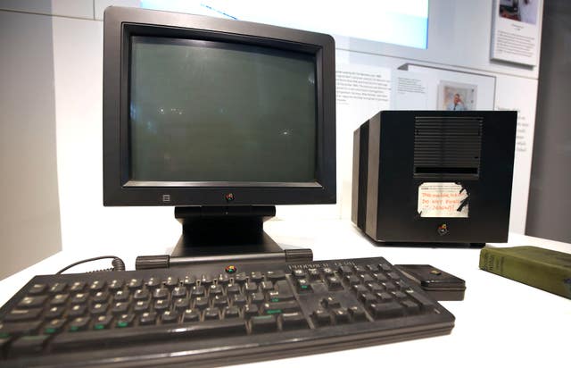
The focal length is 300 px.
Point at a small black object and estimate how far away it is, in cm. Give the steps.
Location: (434, 281)
Edges: (395, 264), (463, 294)
Apparent size = √((463 - 395)² + (294 - 264)²) = 74 px
Real size ≈ 10.0 cm
Distance from the camera = focal length · real size / apparent size = 300 · 10.0 / 74 = 40.5 cm
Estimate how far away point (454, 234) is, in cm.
62.4
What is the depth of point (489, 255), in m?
0.505
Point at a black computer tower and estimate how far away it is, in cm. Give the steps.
Location: (434, 175)
Edges: (353, 182), (512, 170)
Apparent size = √((512 - 353)² + (182 - 170)²) = 159 px
Real size ≈ 32.7 cm
Distance from the camera = focal length · real size / apparent size = 300 · 32.7 / 159 = 61.7 cm
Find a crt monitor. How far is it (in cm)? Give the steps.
Location: (216, 121)
Edges: (103, 59), (334, 186)
Apparent size = √((334 - 103)² + (186 - 59)²) = 264 px
Real size ≈ 44.3 cm
Distance from the camera = focal length · real size / apparent size = 300 · 44.3 / 264 = 50.3 cm
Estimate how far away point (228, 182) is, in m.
0.509
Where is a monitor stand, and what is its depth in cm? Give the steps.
Location: (224, 238)
Edges: (136, 257), (310, 250)
Apparent size = √((310 - 136)² + (257 - 250)²) = 174 px
Real size ≈ 30.2 cm
Distance from the camera = focal length · real size / apparent size = 300 · 30.2 / 174 = 52.1 cm
